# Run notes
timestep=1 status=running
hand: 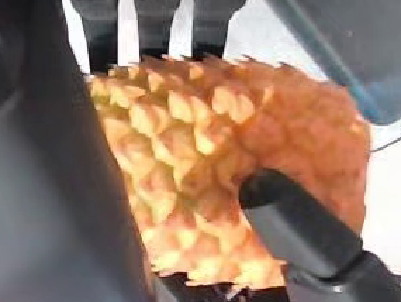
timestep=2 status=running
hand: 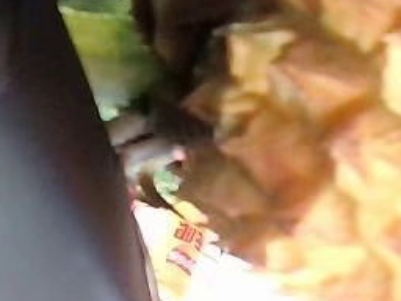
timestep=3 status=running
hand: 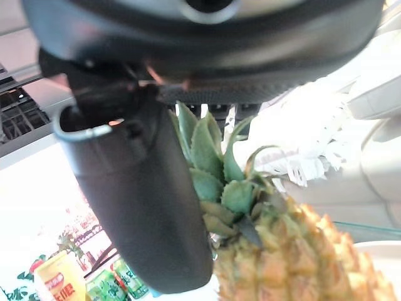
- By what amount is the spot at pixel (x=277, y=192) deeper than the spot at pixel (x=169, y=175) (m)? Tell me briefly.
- 0.044 m farther.
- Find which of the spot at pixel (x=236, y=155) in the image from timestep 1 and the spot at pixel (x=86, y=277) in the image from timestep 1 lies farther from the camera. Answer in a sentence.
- I'd go with the spot at pixel (x=236, y=155) in the image from timestep 1.
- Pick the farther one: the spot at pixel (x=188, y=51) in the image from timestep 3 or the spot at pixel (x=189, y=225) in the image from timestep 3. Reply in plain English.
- Farther: the spot at pixel (x=189, y=225) in the image from timestep 3
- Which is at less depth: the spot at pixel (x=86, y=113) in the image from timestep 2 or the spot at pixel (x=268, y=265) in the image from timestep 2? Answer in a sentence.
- The spot at pixel (x=86, y=113) in the image from timestep 2 sits closer.
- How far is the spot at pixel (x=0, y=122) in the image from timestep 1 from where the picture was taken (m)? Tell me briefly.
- Roughly 0.053 m from the viewpoint.
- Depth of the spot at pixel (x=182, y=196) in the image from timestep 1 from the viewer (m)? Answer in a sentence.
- Its depth is about 0.146 m.
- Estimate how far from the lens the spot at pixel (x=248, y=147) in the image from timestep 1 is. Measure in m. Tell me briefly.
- Around 0.153 m.
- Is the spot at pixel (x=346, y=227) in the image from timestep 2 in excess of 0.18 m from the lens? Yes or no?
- No
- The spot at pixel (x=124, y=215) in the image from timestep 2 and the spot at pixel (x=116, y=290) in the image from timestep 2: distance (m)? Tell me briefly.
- About 0.012 m, straight-line.
